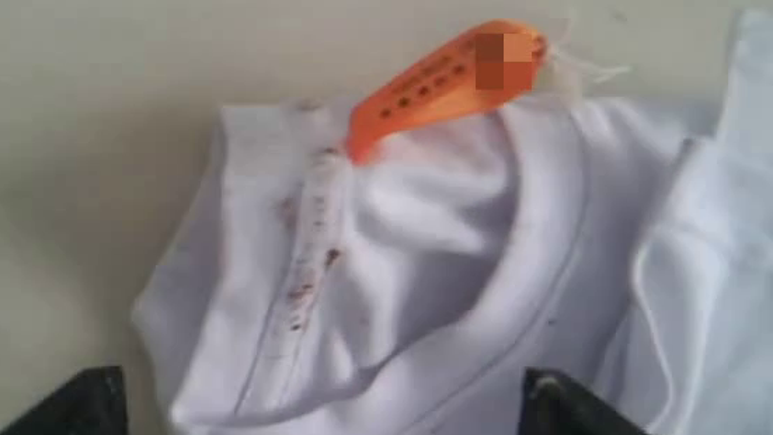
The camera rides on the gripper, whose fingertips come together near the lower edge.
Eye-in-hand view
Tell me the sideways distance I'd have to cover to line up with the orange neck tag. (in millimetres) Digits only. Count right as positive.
27

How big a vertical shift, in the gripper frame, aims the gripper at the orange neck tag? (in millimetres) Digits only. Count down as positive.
-49

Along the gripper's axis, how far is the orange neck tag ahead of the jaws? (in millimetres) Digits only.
52

